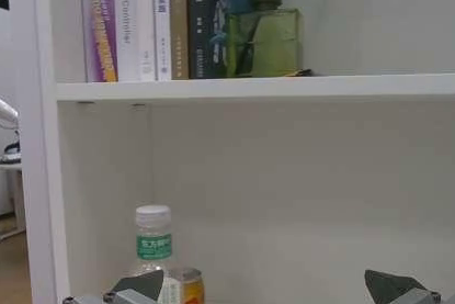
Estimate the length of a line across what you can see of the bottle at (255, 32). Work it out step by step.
Actual size ≈ 8.9 cm
Opposite edges: (228, 32), (300, 32)
Size in pixels = 300 − 228 = 72 px
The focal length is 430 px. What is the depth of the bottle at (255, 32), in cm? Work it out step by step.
Distance from the camera = focal length × actual size / size in pixels = 430 × 8.9 / 72 = 53.2 cm
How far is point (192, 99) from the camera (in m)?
0.453
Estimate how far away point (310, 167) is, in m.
0.660
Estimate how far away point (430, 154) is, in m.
0.617
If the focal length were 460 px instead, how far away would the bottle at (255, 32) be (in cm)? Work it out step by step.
Distance from the camera = focal length × actual size / size in pixels = 460 × 8.9 / 72 = 56.9 cm
